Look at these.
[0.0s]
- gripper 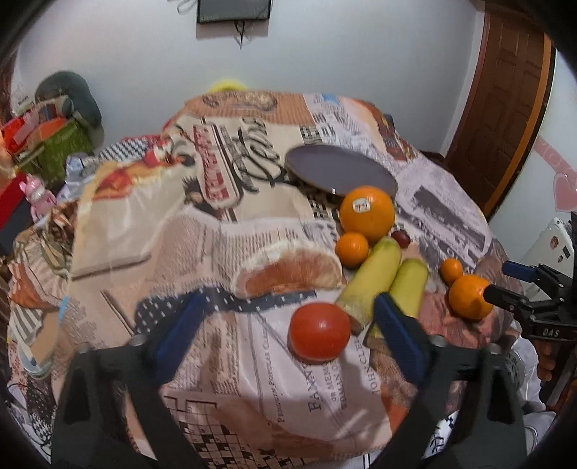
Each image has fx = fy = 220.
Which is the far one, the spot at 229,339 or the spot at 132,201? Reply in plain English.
My answer is the spot at 132,201.
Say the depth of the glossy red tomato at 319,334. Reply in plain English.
Depth: 138 mm.
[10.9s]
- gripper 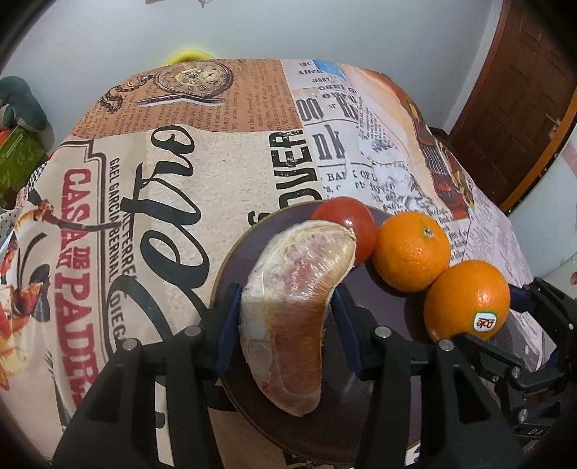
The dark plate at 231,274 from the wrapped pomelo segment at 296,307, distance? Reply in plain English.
Approximately 48 mm.
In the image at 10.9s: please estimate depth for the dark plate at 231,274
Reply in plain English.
About 126 mm from the camera.
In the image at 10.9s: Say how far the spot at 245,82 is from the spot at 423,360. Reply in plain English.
They're about 382 mm apart.
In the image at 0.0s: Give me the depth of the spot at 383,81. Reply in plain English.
Depth: 1236 mm.
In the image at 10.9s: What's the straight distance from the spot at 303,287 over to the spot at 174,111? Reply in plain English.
260 mm or so.
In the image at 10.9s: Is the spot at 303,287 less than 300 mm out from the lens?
Yes
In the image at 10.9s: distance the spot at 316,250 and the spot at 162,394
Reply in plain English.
That's roughly 129 mm.
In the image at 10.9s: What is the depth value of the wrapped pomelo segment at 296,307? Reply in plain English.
It's roughly 98 mm from the lens.
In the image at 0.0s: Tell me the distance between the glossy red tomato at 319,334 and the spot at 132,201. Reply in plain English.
Around 275 mm, point to point.
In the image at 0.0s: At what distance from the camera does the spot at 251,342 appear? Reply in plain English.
Somewhere near 163 mm.
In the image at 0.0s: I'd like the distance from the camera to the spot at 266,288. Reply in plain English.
I'd say 200 mm.
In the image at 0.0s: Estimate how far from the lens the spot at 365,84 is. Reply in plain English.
1247 mm.
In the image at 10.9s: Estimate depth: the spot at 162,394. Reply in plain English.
91 mm from the camera.
